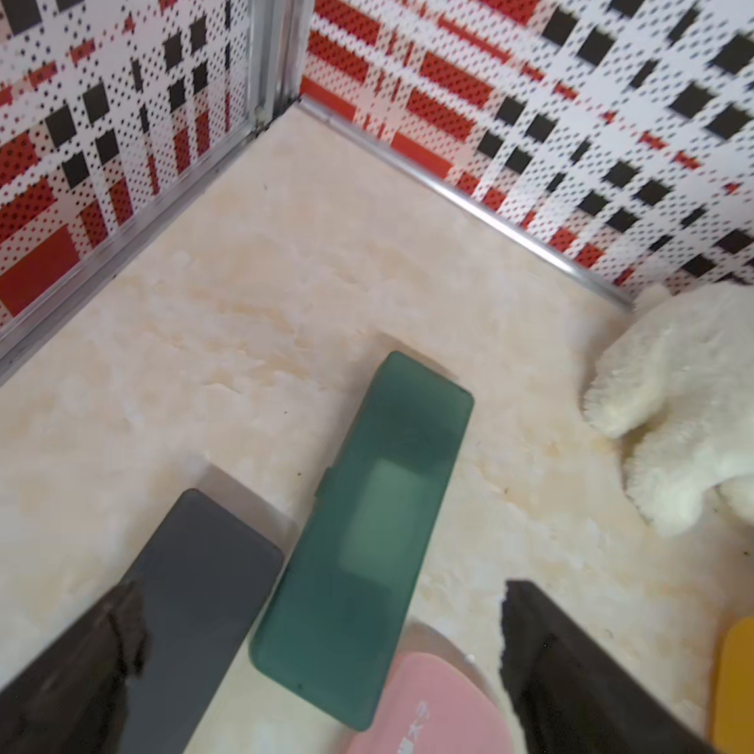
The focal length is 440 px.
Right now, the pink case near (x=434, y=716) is 199 mm from the gripper tips.
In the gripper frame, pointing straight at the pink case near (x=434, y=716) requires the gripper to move down.
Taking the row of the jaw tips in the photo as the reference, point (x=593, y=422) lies above it.
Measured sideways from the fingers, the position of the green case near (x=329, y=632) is 5 mm right.
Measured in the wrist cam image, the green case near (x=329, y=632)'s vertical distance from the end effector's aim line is 141 mm down.
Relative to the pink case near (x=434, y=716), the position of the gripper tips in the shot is higher.
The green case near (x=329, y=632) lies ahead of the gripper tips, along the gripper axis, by 85 mm.
